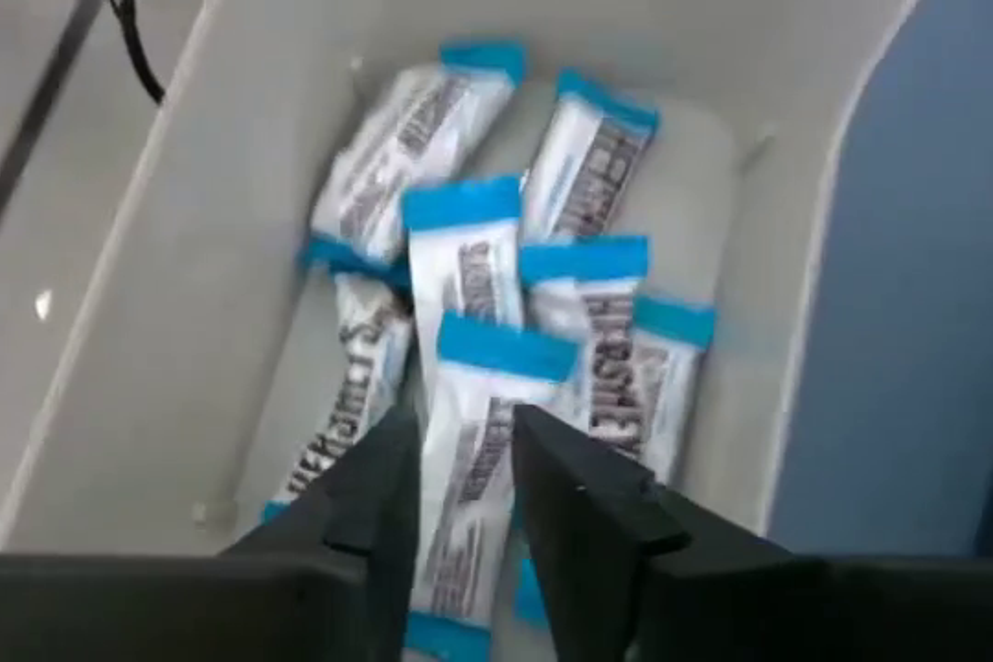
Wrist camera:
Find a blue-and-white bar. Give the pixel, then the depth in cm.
x=466, y=458, 13.4 cm
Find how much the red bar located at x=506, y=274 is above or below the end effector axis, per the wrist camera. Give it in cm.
I don't see a red bar.
